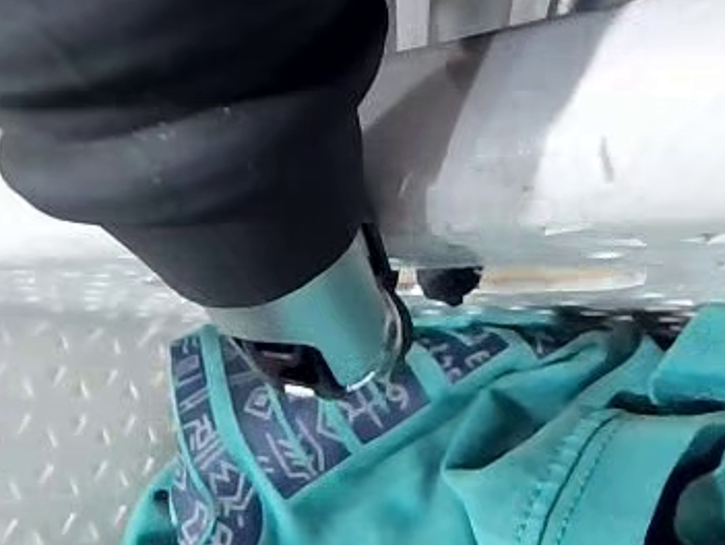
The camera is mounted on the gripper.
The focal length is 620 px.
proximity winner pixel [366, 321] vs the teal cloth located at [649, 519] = pixel [366, 321]
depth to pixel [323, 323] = 8cm
